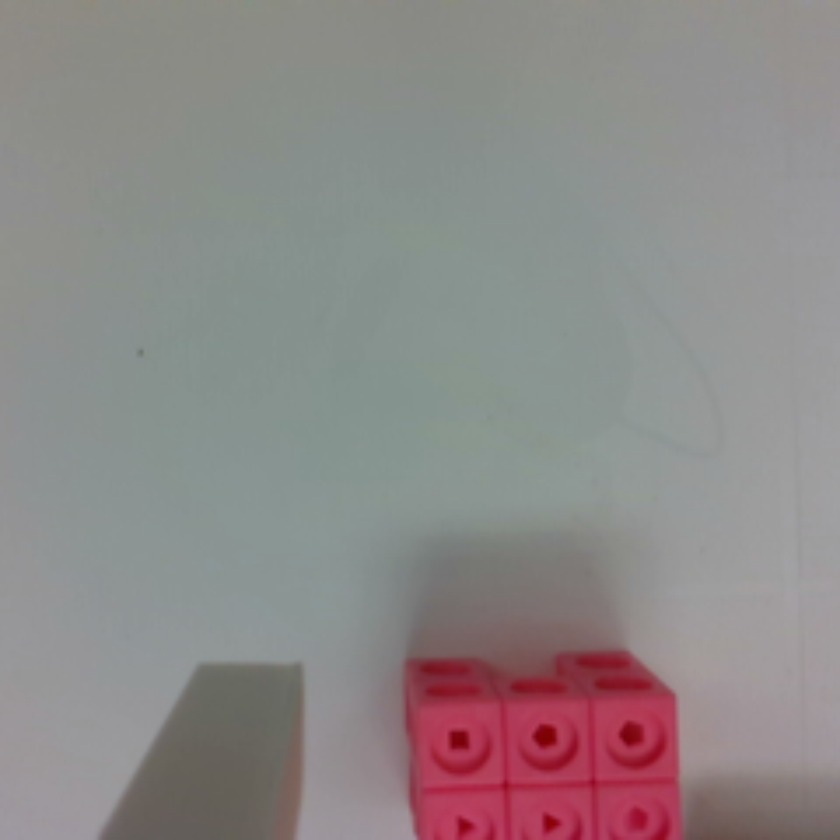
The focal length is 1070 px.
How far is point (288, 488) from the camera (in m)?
0.277
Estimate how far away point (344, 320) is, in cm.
27.6
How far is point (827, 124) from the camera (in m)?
0.276
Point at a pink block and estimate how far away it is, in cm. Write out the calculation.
Position in the image: (547, 708)
Edges: (542, 677), (542, 782)
Span in the image = 782 - 677 = 105 px
Actual span ~ 2.5 cm
Depth = focal length * actual span / span in the image = 1070 * 2.5 / 105 = 25.5 cm
